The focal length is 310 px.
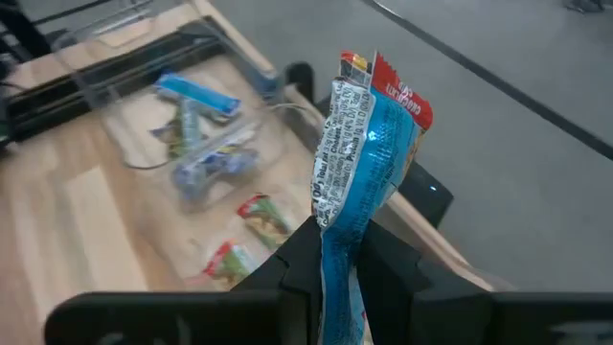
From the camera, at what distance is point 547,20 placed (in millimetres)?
1795

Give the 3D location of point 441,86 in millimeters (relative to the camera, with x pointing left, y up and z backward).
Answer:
(-671, 439, -1558)

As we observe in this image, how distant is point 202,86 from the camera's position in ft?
1.450

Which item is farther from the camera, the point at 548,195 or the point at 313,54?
the point at 313,54

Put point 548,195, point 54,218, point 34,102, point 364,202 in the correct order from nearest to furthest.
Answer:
point 364,202, point 54,218, point 34,102, point 548,195

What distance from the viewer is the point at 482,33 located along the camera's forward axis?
1.772m

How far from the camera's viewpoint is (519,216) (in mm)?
1172

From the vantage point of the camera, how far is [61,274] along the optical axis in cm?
31.3

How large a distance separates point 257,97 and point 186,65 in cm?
13.6

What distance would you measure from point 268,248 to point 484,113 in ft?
4.860

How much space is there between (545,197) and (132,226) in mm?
1421

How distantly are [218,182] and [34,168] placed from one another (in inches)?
9.52

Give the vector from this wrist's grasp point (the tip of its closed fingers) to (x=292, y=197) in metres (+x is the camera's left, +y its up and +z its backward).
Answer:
(0.027, -0.008, -0.235)

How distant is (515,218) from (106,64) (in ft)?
4.398

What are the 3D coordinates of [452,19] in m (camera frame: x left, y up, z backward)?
(-0.869, 0.925, -1.850)

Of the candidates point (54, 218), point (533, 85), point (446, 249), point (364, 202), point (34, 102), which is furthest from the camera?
point (533, 85)

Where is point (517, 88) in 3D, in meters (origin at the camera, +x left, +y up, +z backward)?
(-1.036, 0.421, -1.521)

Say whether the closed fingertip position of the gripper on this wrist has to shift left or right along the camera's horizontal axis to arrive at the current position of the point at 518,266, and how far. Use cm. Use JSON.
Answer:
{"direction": "right", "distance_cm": 72.3}

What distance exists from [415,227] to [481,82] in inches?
60.83

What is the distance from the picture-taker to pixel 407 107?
0.332 feet

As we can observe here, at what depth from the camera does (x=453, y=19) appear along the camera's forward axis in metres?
1.850

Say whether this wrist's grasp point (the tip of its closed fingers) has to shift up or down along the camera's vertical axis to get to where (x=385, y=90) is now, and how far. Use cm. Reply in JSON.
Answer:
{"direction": "up", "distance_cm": 4.4}

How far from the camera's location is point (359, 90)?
0.091 meters

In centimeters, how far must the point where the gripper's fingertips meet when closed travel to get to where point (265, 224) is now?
20.8

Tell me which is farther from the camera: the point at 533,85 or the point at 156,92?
the point at 533,85

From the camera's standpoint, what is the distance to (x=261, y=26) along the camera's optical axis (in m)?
1.902

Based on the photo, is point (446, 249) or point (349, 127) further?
point (446, 249)
